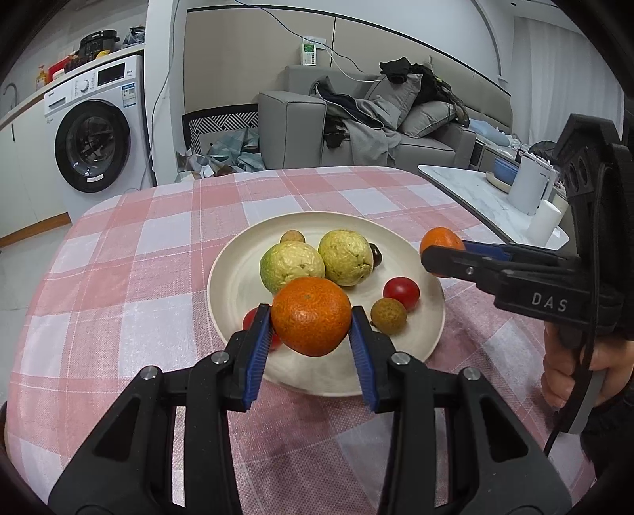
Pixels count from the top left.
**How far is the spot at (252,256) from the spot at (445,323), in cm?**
19.3 cm

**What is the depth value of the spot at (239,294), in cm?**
19.7 cm

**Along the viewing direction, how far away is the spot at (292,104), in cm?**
86.4 cm

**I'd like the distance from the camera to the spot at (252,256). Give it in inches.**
9.0 in

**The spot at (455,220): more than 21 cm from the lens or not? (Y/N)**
Y

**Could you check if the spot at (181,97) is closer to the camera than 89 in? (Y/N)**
Y

